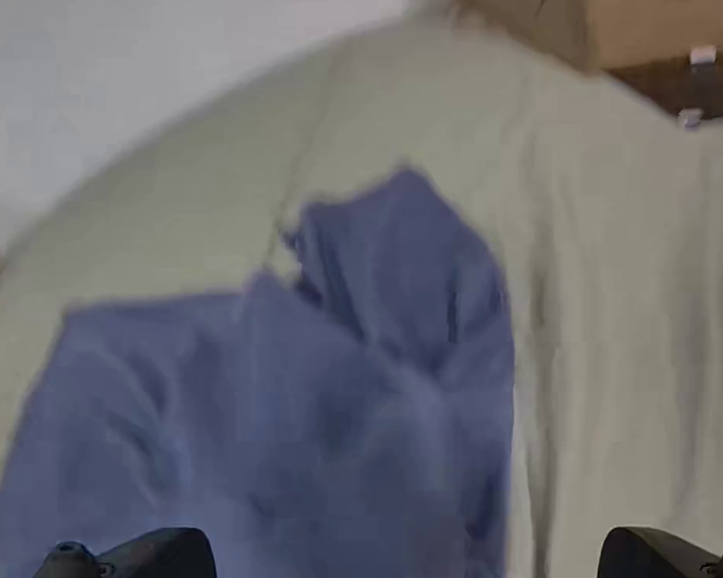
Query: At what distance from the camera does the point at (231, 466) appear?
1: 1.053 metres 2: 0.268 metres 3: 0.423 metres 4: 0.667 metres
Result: 2
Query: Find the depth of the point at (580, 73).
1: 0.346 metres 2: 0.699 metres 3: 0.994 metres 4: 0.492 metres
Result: 4
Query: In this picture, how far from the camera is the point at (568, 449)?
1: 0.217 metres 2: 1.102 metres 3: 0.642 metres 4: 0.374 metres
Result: 1
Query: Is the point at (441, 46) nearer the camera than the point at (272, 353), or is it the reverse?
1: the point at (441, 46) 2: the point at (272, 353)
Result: 2
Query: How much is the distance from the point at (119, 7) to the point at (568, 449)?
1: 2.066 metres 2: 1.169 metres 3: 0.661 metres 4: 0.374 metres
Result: 2
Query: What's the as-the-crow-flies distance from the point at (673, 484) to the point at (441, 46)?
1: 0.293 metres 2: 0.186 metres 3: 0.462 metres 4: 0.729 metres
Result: 4
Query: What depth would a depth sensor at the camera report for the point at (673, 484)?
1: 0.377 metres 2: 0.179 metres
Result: 2
